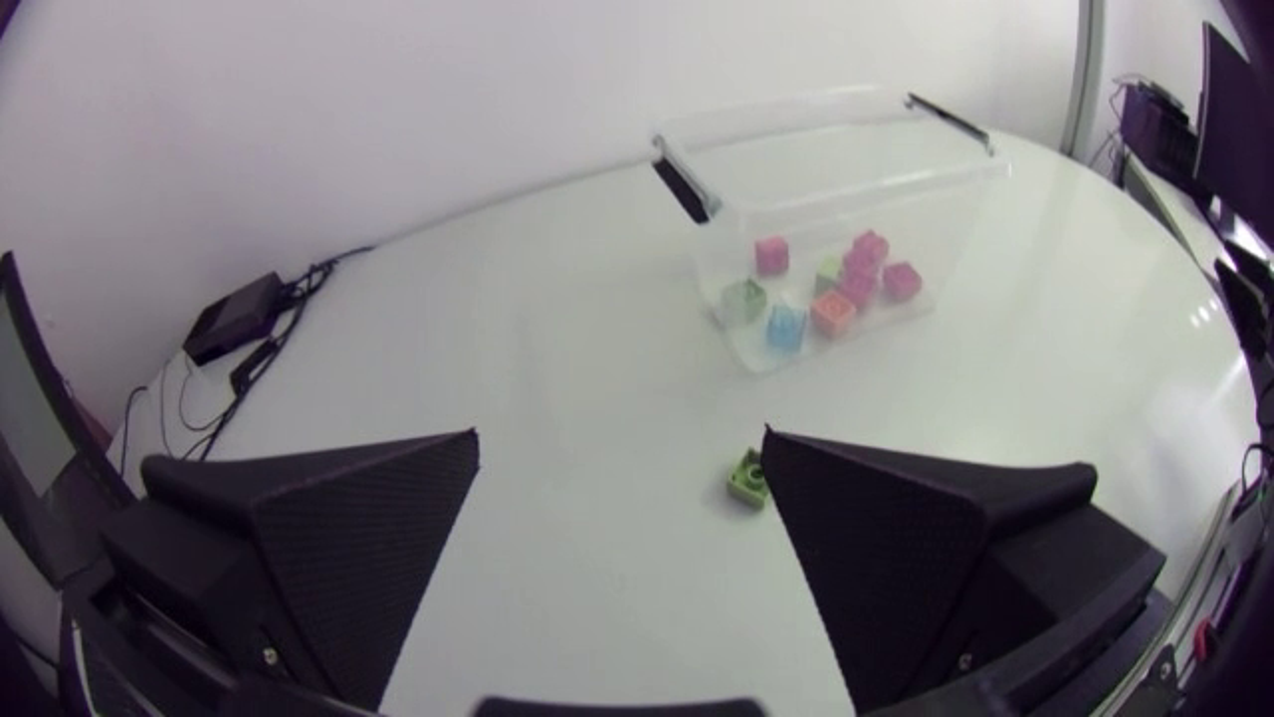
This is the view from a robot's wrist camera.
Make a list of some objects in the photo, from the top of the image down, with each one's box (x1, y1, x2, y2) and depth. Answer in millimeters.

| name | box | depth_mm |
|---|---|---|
| clear plastic container | [655, 88, 1011, 372] | 432 |
| pink block | [844, 231, 890, 275] | 291 |
| pink block | [754, 235, 788, 277] | 278 |
| green block | [814, 257, 842, 297] | 305 |
| pink block | [882, 263, 922, 301] | 328 |
| pink block | [838, 273, 878, 311] | 321 |
| green block | [723, 279, 768, 327] | 333 |
| orange block | [810, 291, 856, 339] | 341 |
| blue block | [766, 305, 806, 353] | 349 |
| green block | [727, 448, 770, 510] | 292 |

